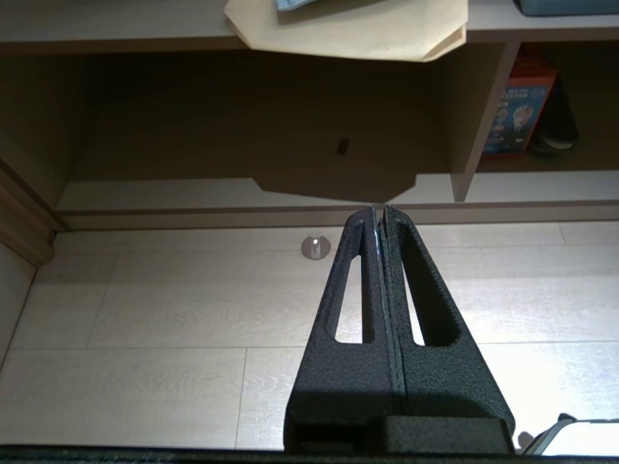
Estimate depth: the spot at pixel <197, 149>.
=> 92.3 centimeters
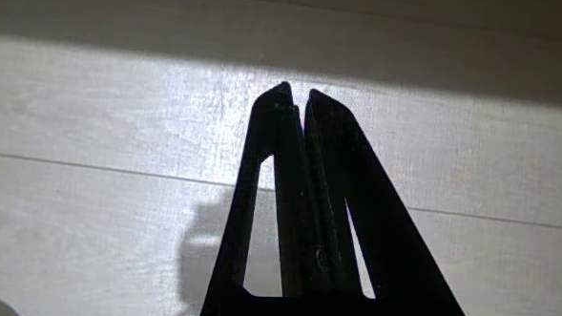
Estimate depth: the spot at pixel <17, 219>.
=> 59.4 centimeters
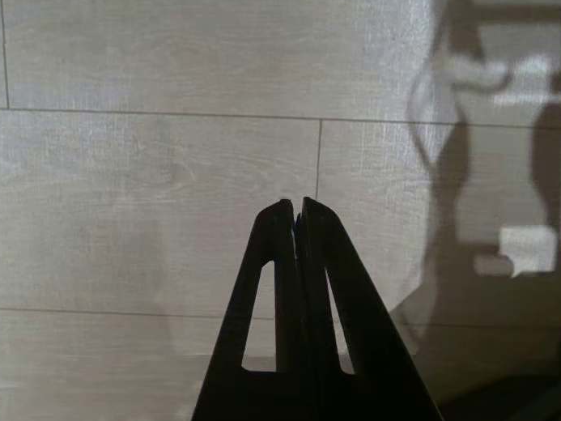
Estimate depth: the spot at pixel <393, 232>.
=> 51.3 centimeters
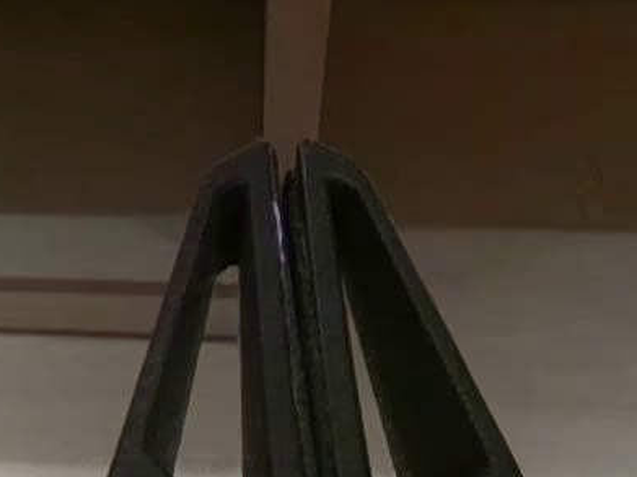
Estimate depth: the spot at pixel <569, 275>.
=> 99.7 centimeters
